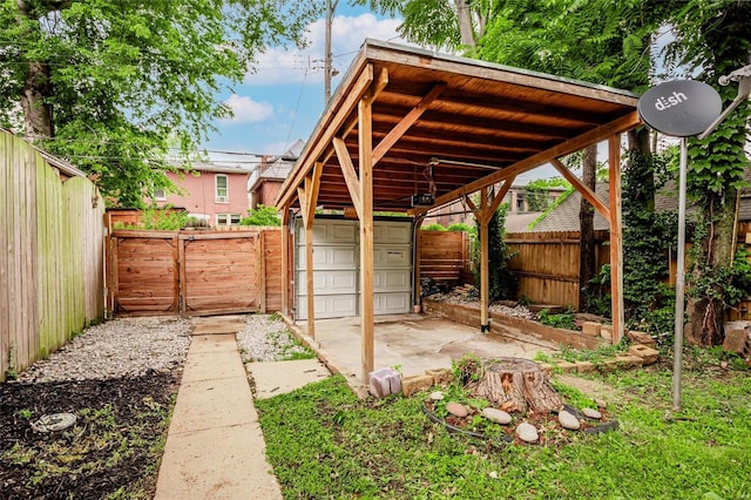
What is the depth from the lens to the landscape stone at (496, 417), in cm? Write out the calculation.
Edge pixels: (481, 411), (512, 420)
True span parallel to the image plane ≈ 20.8 cm
Span in the image = √((512 - 481)² + (420 - 411)²) = 32 px
Focal length ≈ 380 px
Distance = focal length · true span / span in the image = 380 · 20.8 / 32 = 247.0 cm
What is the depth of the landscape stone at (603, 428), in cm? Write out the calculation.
Edge pixels: (585, 432), (619, 424)
True span parallel to the image plane ≈ 22.8 cm
Span in the image = √((619 - 585)² + (432 - 424)²) = 35 px
Distance = focal length · true span / span in the image = 380 · 22.8 / 35 = 247.5 cm
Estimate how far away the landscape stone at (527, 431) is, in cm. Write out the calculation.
Edge pixels: (515, 432), (538, 432)
True span parallel to the image plane ≈ 14.0 cm
Span in the image = 538 - 515 = 23 px
Distance = focal length · true span / span in the image = 380 · 14.0 / 23 = 231.3 cm
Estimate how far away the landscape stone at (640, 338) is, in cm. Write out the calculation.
Edge pixels: (626, 335), (655, 341)
True span parallel to the image plane ≈ 33.4 cm
Span in the image = √((655 - 626)² + (341 - 335)²) = 30 px
Distance = focal length · true span / span in the image = 380 · 33.4 / 30 = 423.1 cm
